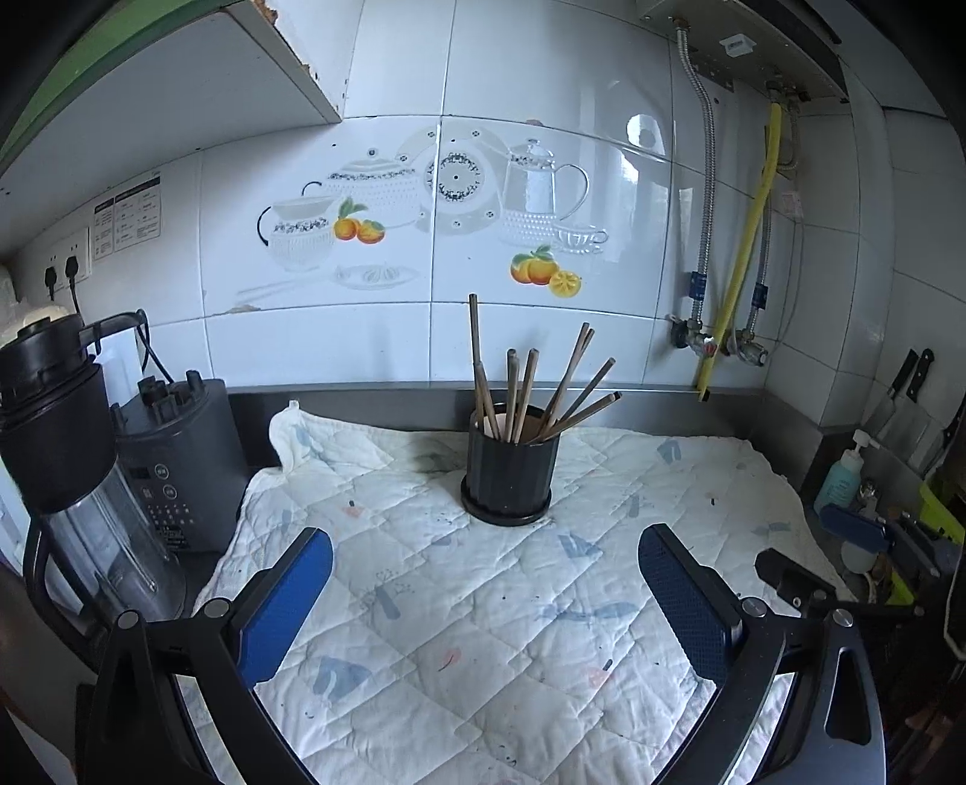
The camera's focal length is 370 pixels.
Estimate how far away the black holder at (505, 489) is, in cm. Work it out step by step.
Actual size ≈ 9.7 cm
Edges: (467, 466), (551, 478)
Apparent size = √((551 − 467)² + (478 − 466)²) = 85 px
Distance from the camera = focal length × actual size ÷ apparent size = 370 × 9.7 ÷ 85 = 42.2 cm
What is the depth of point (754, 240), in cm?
43.1
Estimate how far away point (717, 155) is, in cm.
38.9
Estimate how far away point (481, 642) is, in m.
0.280
